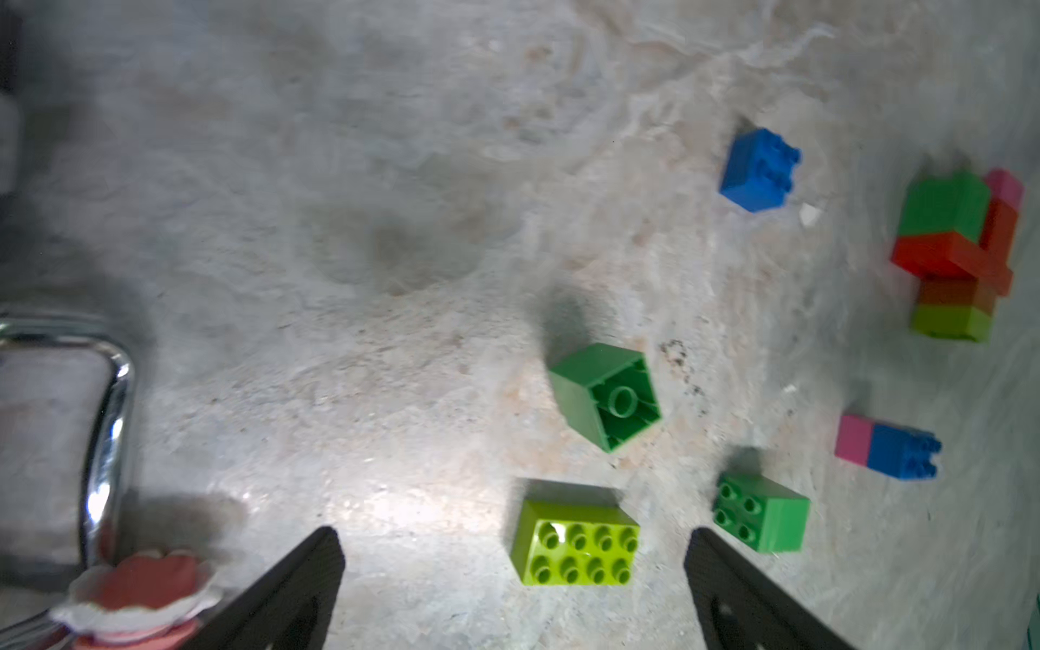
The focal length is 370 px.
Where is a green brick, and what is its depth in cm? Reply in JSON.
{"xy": [576, 545], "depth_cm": 18.6}
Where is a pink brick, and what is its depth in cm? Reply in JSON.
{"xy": [857, 427], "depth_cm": 26.7}
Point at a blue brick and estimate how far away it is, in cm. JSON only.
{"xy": [756, 179], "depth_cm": 20.4}
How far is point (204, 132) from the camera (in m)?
0.136
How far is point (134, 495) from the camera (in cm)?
13.8
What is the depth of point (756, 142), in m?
0.205
